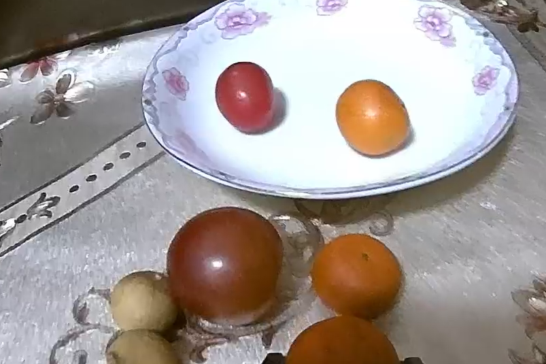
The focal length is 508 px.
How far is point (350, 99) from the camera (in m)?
0.214
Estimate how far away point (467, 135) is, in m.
0.213
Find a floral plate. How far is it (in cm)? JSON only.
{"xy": [503, 105], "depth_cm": 21.2}
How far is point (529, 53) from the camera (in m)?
0.292
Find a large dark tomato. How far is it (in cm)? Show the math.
Location: (226, 264)
Edge pixels: (166, 265), (282, 265)
Size in pixels = 282 - 166 = 116 px
Actual size ≈ 4.0 cm
Depth = focal length · actual size / size in pixels = 508 · 4.0 / 116 = 17.5 cm
